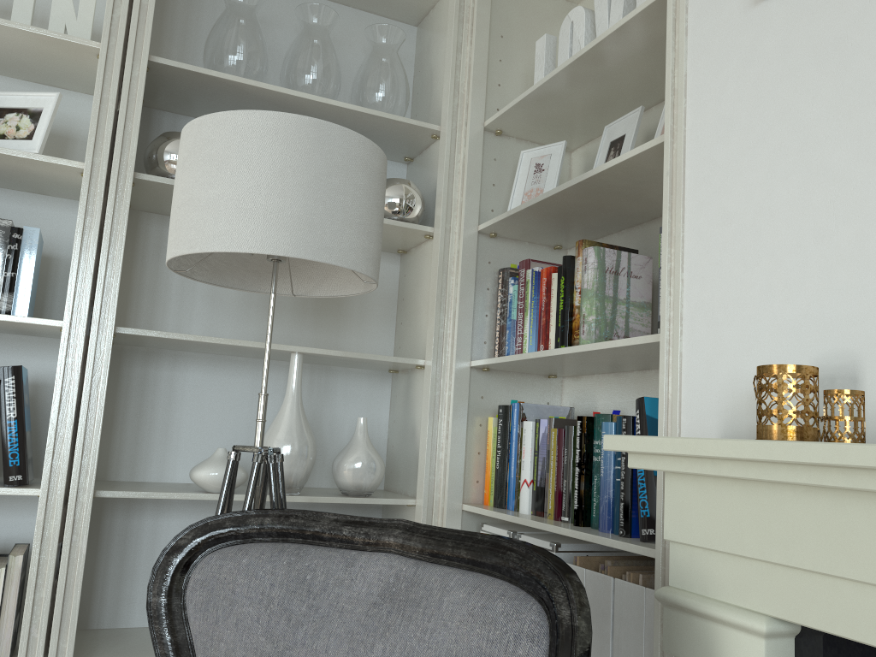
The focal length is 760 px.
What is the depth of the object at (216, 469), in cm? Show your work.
Endpoints: (206, 491), (245, 462)
Actual size ≈ 12.9 cm
Size in the image = √((245 - 206)² + (491 - 462)²) = 49 px
Distance = focal length × actual size / size in the image = 760 × 12.9 / 49 = 200.1 cm
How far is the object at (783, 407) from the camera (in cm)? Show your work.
Endpoints: (787, 364), (787, 440)
Actual size ≈ 10.3 cm
Size in the image = 440 - 364 = 76 px
Distance = focal length × actual size / size in the image = 760 × 10.3 / 76 = 103.0 cm
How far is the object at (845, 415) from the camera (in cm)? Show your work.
Endpoints: (842, 389), (842, 442)
Actual size ≈ 6.5 cm
Size in the image = 442 - 389 = 53 px
Distance = focal length × actual size / size in the image = 760 × 6.5 / 53 = 93.2 cm
